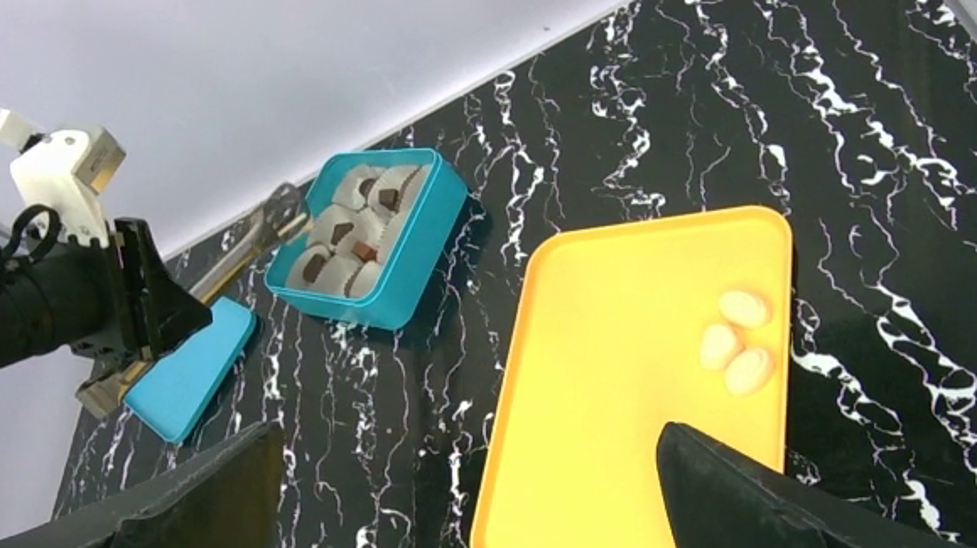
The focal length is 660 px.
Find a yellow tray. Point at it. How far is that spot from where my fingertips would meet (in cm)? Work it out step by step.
Where the fingertips would meet: pixel (468, 440), depth ≈ 14.9 cm
Yellow tray: pixel (616, 309), depth ≈ 54.2 cm
Ahead = object depth − fingertip depth = 54.2 − 14.9 = 39.3 cm
Right of the fingertips ≈ 11.7 cm
Down from the fingertips ≈ -5.6 cm
Straight-line distance = √(ahead² + right² + down²) = √(39.3² + 11.7² + (-5.6)²) = 41.4 cm
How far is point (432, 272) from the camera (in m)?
0.684
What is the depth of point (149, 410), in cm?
84.7
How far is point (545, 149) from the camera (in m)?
0.677
